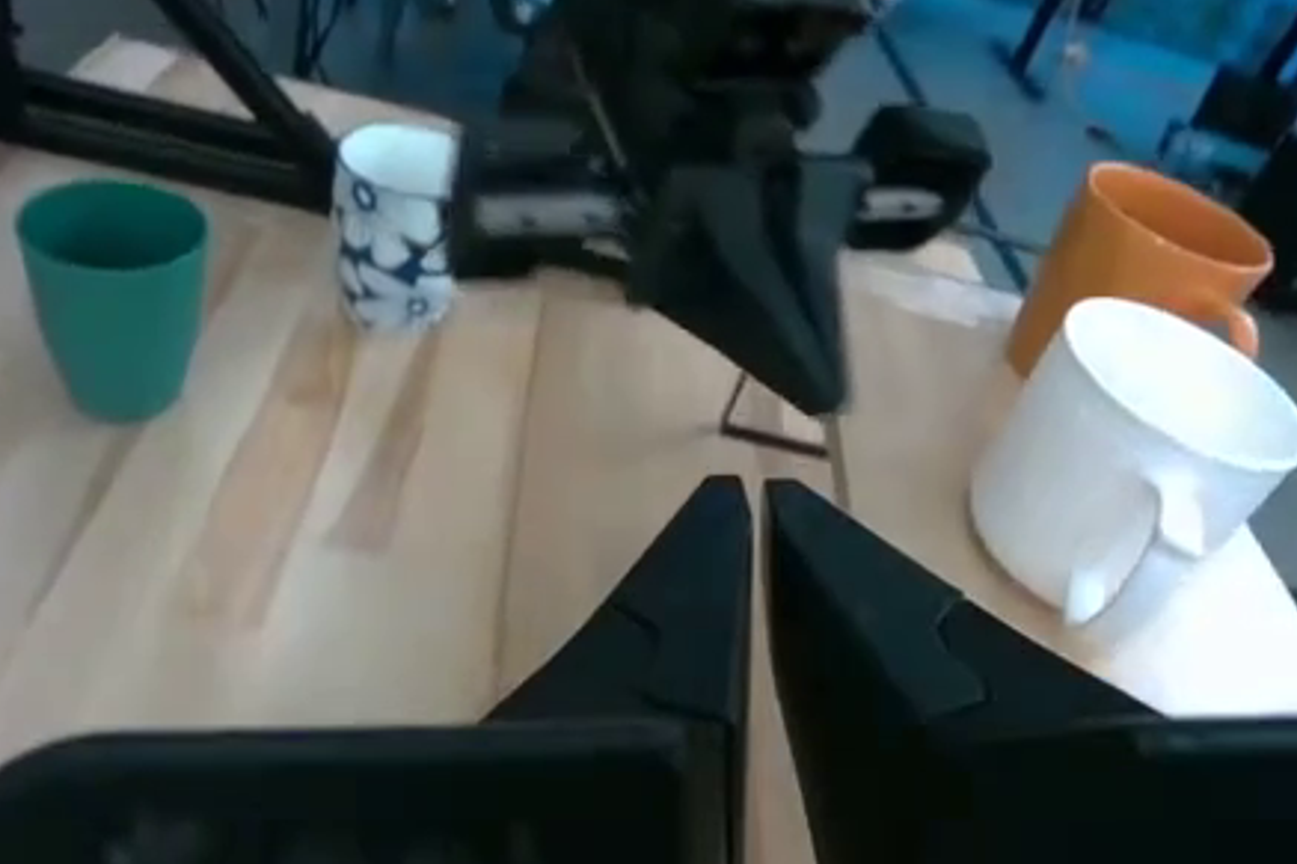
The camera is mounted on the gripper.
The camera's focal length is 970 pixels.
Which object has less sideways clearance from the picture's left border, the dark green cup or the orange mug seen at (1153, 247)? The dark green cup.
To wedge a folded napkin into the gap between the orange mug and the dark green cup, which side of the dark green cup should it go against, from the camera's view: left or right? Right.
